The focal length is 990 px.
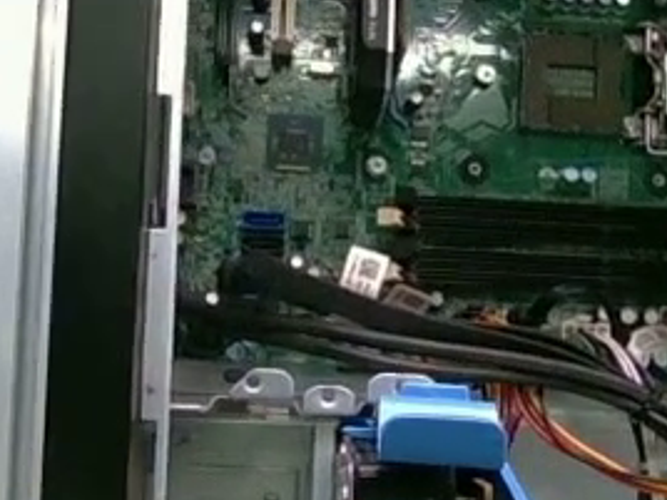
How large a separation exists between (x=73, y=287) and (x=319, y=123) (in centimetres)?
18.7

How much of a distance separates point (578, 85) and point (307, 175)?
11.5 centimetres

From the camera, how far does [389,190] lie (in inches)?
15.38

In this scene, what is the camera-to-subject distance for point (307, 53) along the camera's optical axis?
39.7 centimetres

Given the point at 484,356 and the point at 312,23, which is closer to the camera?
the point at 484,356

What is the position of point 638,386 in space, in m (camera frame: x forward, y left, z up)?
(0.320, -0.101, -0.045)

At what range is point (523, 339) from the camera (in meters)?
0.320

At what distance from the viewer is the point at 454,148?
1.297 ft

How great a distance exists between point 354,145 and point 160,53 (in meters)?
0.162

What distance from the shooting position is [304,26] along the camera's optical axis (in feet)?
1.308

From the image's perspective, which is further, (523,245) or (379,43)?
(523,245)

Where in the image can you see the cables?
[556, 371]

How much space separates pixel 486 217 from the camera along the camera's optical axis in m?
0.387

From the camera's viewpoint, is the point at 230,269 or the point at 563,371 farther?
the point at 230,269

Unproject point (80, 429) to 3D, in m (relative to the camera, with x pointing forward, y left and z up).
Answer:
(0.217, 0.056, -0.040)

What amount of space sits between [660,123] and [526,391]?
0.140 metres

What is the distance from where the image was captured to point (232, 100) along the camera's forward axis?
1.291 feet

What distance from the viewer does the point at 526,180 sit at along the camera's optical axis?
39.4cm
